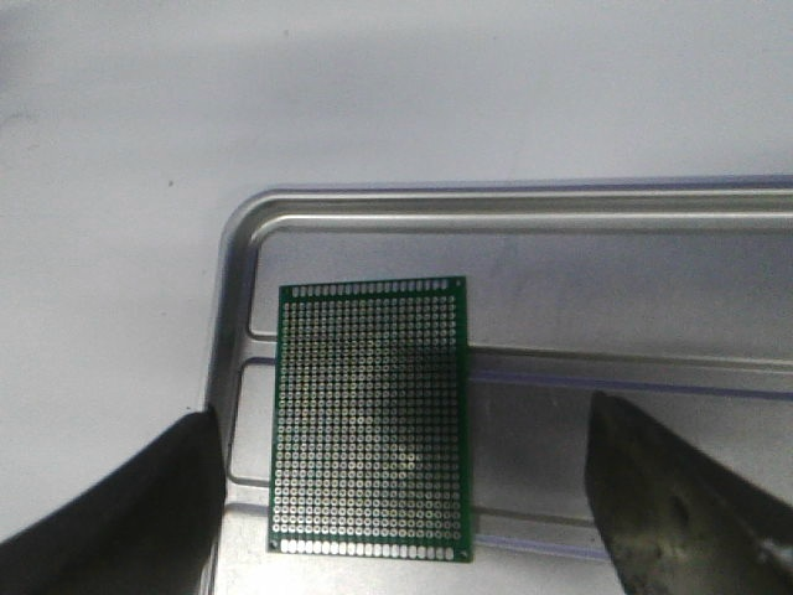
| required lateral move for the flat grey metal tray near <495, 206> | Right |
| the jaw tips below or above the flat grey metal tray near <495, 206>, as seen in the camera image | Below |
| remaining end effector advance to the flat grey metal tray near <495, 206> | 9cm |
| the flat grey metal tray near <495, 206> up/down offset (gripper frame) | Up by 3cm |
